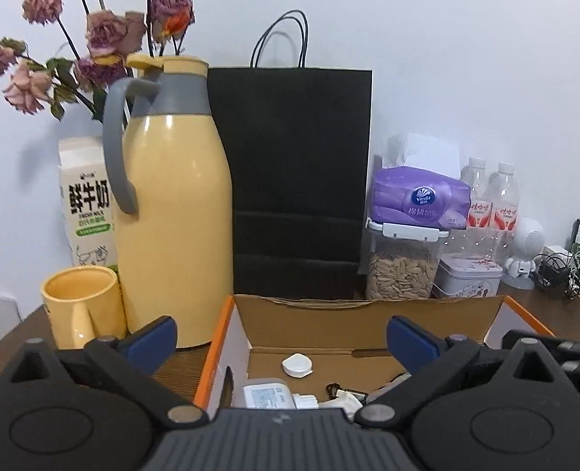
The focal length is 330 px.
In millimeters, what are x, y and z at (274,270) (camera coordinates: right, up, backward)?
(-22, -50, -470)

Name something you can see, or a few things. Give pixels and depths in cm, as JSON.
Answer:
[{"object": "white charger", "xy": [267, 397], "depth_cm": 20.2}, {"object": "white round puck", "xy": [297, 365], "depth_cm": 31.5}]

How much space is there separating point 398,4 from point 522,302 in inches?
22.40

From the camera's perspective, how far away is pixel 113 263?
43.1 centimetres

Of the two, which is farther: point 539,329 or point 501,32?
point 501,32

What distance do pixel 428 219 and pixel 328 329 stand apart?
203 mm

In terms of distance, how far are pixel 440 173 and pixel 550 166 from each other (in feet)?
1.131

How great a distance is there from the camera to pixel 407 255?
0.440 metres

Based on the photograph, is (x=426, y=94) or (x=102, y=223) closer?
(x=102, y=223)

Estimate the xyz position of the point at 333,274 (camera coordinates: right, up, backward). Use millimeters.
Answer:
(63, -56, -465)

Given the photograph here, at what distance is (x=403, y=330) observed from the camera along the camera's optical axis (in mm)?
122

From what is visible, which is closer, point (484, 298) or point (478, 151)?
point (484, 298)

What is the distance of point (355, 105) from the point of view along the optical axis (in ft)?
1.311

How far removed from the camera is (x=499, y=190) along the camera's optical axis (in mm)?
516

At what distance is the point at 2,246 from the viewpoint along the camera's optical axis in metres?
0.593

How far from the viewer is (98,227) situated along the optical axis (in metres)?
0.403

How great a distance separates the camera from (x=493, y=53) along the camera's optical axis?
0.465 meters

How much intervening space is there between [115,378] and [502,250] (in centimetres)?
63.5
